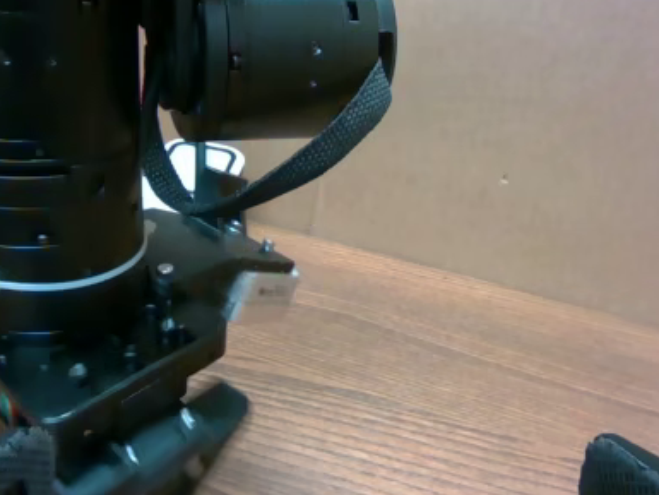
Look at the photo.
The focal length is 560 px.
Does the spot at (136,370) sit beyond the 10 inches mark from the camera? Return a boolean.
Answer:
False
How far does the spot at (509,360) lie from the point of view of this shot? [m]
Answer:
0.486 metres
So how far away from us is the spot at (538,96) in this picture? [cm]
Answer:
55.4 centimetres
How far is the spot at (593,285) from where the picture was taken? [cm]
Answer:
60.3 centimetres
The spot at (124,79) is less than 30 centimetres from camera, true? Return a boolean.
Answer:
True
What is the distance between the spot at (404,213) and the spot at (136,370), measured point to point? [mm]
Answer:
496 millimetres
